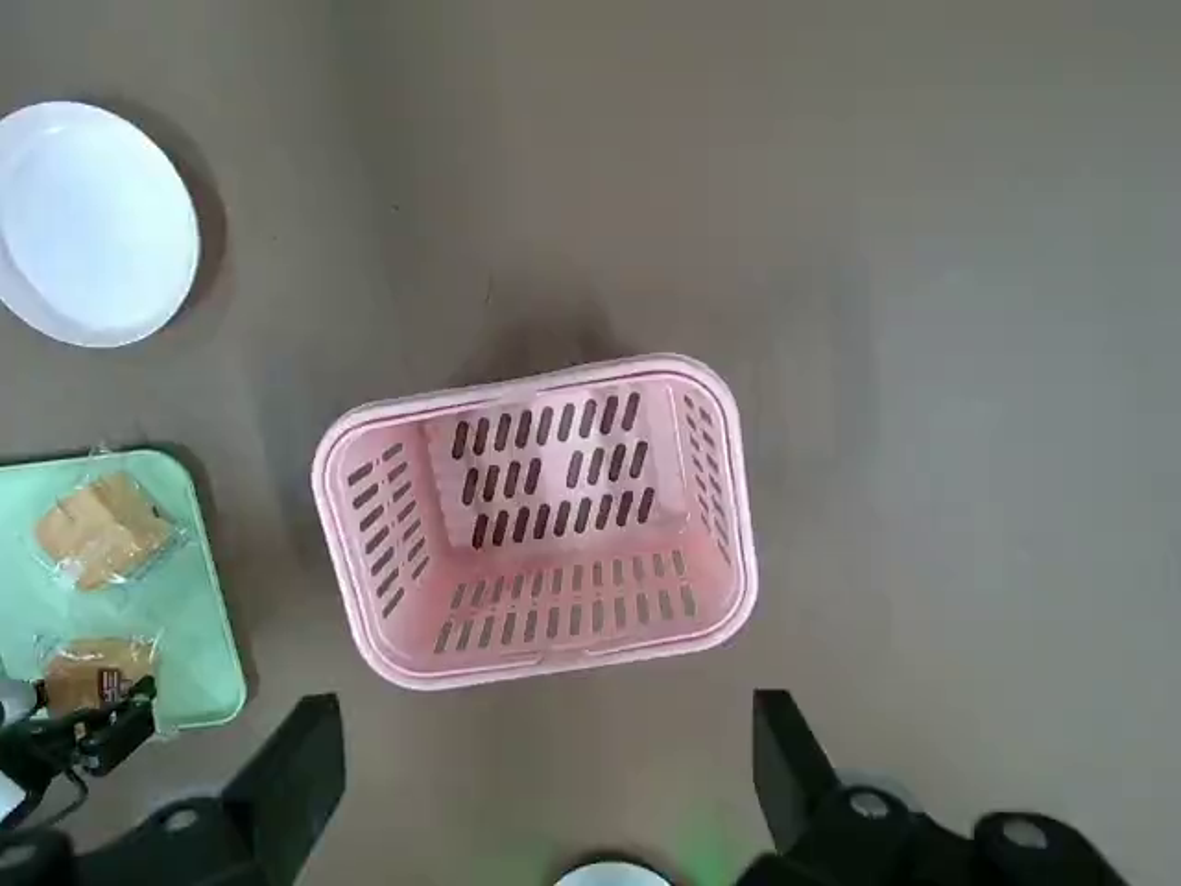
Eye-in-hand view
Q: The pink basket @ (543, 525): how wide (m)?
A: 0.274m
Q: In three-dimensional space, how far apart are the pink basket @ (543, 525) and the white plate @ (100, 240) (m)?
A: 0.430m
